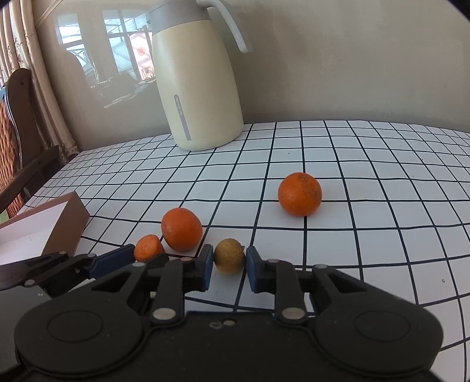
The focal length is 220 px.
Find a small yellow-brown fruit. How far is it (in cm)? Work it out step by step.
Location: (229, 256)
Opposite edges: (229, 238), (229, 274)
Apparent size = 274 - 238 = 36 px
Real size ≈ 2.4 cm
Distance from the camera = focal length · real size / apparent size = 220 · 2.4 / 36 = 14.7 cm
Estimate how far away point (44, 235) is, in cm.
25.6
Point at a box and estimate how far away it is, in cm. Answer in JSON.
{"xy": [67, 217], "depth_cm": 22.4}
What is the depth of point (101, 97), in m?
0.491
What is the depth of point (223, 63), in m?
0.293
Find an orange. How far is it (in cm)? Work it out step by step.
Location: (299, 192)
Opposite edges: (299, 172), (299, 216)
Apparent size = 216 - 172 = 44 px
Real size ≈ 4.0 cm
Distance from the camera = focal length · real size / apparent size = 220 · 4.0 / 44 = 20.0 cm
